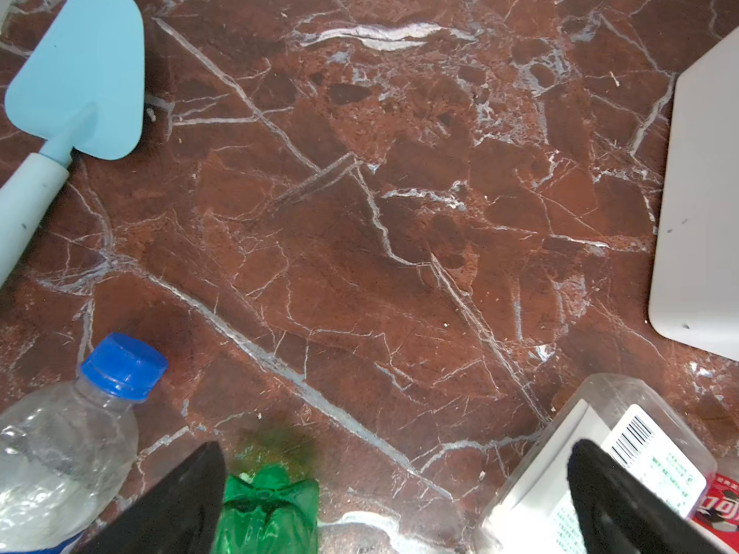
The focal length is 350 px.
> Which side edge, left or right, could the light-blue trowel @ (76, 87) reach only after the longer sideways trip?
right
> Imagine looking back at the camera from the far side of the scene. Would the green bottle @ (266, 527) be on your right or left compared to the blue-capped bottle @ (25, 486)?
left
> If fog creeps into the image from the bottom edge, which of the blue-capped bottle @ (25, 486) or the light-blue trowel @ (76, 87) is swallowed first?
the blue-capped bottle
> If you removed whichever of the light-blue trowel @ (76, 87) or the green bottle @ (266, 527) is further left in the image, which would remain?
the green bottle
